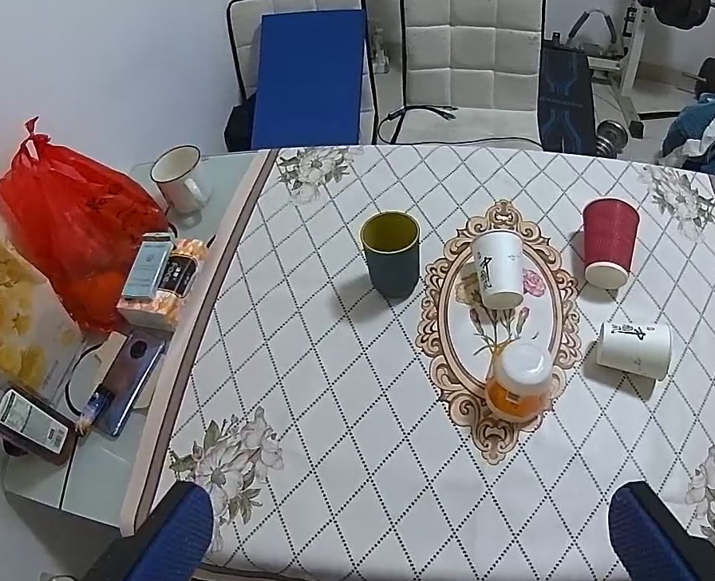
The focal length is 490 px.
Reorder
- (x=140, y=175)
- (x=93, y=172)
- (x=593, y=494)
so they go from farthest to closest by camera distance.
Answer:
1. (x=140, y=175)
2. (x=93, y=172)
3. (x=593, y=494)

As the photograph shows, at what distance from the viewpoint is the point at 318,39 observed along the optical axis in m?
1.235

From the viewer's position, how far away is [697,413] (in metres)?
0.510

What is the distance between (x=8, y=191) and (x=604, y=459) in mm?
891

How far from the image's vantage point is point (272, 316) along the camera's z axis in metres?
0.688

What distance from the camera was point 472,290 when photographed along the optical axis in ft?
2.184

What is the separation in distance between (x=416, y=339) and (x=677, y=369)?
1.184 ft

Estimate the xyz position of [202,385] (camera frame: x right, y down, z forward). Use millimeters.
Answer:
(-214, 124, 639)

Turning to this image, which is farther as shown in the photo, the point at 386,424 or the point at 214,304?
the point at 214,304

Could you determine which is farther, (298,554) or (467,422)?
(467,422)

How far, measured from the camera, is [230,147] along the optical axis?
1409mm

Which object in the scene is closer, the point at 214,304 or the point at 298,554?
the point at 298,554

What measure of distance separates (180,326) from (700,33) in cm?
275.1

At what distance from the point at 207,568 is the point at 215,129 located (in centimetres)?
117.1

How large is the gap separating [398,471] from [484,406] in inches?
5.15

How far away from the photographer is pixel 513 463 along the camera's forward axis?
20.45 inches

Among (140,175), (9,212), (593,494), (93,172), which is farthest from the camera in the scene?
(140,175)

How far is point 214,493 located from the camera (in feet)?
1.798

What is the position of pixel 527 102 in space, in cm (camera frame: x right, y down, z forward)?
(50.3, -58.7, 136.2)

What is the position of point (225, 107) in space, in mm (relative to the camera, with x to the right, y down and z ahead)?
(-403, -554, 1372)

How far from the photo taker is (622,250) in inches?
23.62

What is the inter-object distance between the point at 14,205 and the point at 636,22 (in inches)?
94.31

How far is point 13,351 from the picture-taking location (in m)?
0.570
